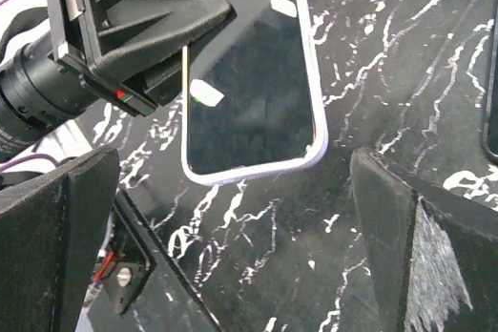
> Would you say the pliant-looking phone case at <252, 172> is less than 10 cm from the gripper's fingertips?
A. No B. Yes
B. Yes
